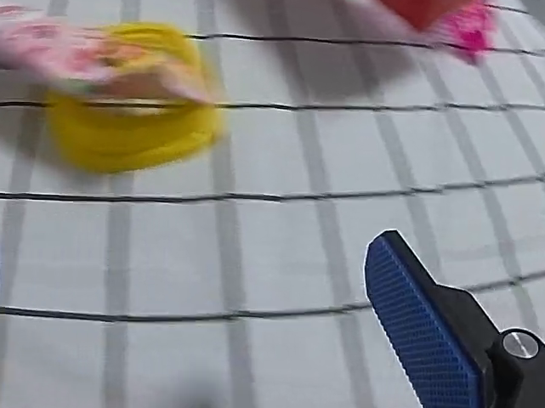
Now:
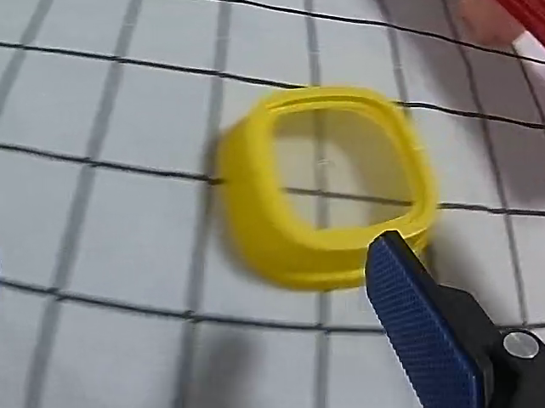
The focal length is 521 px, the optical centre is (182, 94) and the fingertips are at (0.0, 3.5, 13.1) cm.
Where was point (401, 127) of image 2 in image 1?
[195, 54]
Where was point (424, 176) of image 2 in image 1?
[216, 87]
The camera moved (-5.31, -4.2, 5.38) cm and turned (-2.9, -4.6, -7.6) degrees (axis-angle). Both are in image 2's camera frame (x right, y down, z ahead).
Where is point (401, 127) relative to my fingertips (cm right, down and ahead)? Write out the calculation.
Same point in image 1: (195, 54)
Lens distortion: too large to triangulate
Depth: about 16.7 cm
Right of the camera: about 7.5 cm
Down from the camera: about 1.1 cm
From the fingertips = (right, down, depth) - fingertips = (7.5, 1.1, 16.7) - (0.0, 3.5, 13.1) = (7.5, -2.4, 3.6) cm
If I closed now, would that point be between the fingertips? no
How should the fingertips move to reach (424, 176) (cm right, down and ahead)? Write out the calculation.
Same point in image 1: (216, 87)
Lens distortion: too large to triangulate
Depth: about 15.8 cm
Right of the camera: about 8.0 cm
Down from the camera: about 2.7 cm
From the fingertips = (right, down, depth) - fingertips = (8.0, 2.7, 15.8) - (0.0, 3.5, 13.1) = (8.0, -0.8, 2.7) cm
If I closed now, would that point be between the fingertips? no
